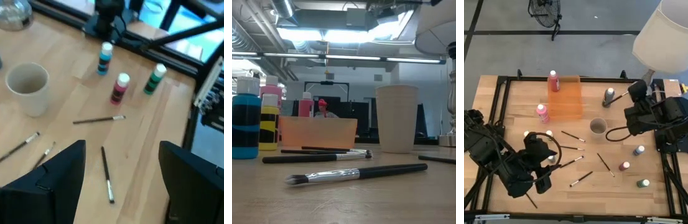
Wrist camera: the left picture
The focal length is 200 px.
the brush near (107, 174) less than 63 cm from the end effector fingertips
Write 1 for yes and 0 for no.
1
